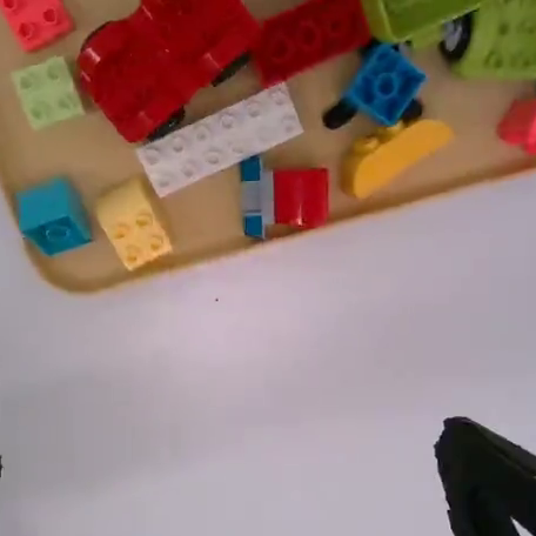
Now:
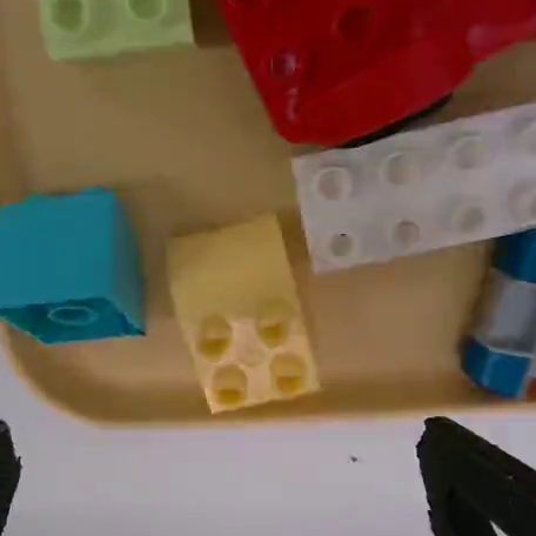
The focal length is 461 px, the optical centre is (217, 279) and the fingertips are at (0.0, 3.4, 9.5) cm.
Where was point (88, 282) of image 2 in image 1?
[62, 210]
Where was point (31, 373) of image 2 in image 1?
[44, 273]
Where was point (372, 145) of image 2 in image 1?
[164, 138]
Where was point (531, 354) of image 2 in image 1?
[261, 213]
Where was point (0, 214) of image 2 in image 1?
[18, 194]
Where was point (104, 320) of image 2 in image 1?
[73, 234]
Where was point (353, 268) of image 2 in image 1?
[174, 192]
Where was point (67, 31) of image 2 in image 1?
[37, 119]
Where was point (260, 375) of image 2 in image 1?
[143, 245]
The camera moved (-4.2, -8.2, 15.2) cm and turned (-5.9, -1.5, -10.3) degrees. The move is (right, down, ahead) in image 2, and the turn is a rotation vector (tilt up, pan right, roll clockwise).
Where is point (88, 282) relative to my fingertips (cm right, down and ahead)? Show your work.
In image 1: (62, 210)
Lens distortion: small
Without the rotation = (62, 210) rotated by (5.9, 1.5, 10.3) degrees = (91, 135)
Disparity in y = 135 - 282 = -147 px
Pixels from centre = 135 - 279 = -144 px
Depth = (focal length * move down - pixels from centre * move ahead) / disparity = (461 * (-8.2) - (-144) * 15.2) / (-147) = (-3780.2 - (-2188.8)) / (-147) = -1591.4 / (-147) = 10.8 cm
Right of the camera = (x - centre x) * depth / focal length = (88 - 217) * 10.8 / 461 = -3.0 cm
Down from the camera = (y - centre y) * depth / focal length = (282 - 279) * 10.8 / 461 = 0.1 cm
Offset = (right, down, depth) - fingertips = (-3.0, 0.1, 10.8) - (0.0, 3.4, 9.5) = (-3.0, -3.3, 1.3) cm
Between the fingers? no
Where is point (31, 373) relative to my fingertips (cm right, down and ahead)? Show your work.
In image 1: (44, 273)
Lens distortion: small
Without the rotation = (44, 273) rotated by (5.9, 1.5, 10.3) degrees = (64, 196)
Disparity in y = 196 - 373 = -177 px
Pixels from centre = 196 - 279 = -83 px
Depth = (focal length * move down - pixels from centre * move ahead) / disparity = (461 * (-8.2) - (-83) * 15.2) / (-177) = (-3780.2 - (-1261.6)) / (-177) = -2518.6 / (-177) = 14.2 cm
Right of the camera = (x - centre x) * depth / focal length = (31 - 217) * 14.2 / 461 = -5.7 cm
Down from the camera = (y - centre y) * depth / focal length = (373 - 279) * 14.2 / 461 = 2.9 cm
Offset = (right, down, depth) - fingertips = (-5.7, 2.9, 14.2) - (0.0, 3.4, 9.5) = (-5.7, -0.5, 4.7) cm
Between the fingers? no
